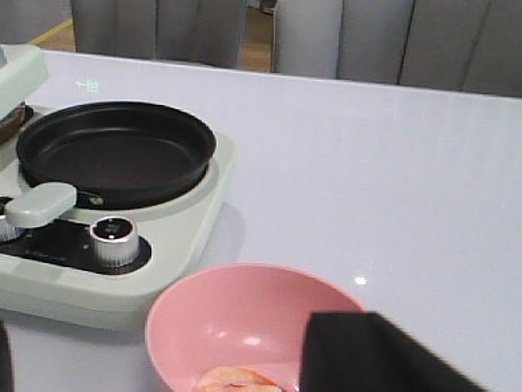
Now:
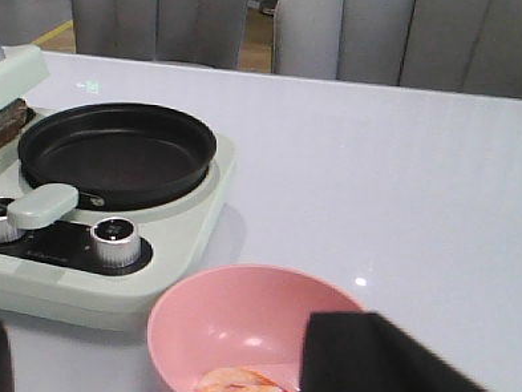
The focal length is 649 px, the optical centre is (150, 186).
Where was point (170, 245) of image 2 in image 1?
[169, 243]
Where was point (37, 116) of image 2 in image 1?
[36, 114]
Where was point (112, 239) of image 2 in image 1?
[110, 238]
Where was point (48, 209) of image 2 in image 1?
[47, 208]
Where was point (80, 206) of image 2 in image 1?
[79, 205]
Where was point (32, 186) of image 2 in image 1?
[31, 185]
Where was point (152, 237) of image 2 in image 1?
[150, 236]
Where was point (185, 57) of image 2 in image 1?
[184, 56]
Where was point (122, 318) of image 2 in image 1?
[121, 317]
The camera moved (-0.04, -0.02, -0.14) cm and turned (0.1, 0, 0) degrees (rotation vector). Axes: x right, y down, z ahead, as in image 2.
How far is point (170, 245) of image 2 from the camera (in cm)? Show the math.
In image 1: (169, 243)
Lens distortion: small
With the camera's turn undone = (169, 243) rotated by (-0.1, 0, 0) degrees = (169, 244)
Parallax in x = 169 − 170 = -1 px, too small to triangulate
Estimated depth ≈ 44.3 cm
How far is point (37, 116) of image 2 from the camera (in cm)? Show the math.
In image 1: (36, 114)
Lens distortion: small
With the camera's turn undone = (36, 114) rotated by (-0.1, 0, 0) degrees = (36, 115)
Parallax in x = 36 − 37 = -1 px, too small to triangulate
Estimated depth ≈ 63.0 cm
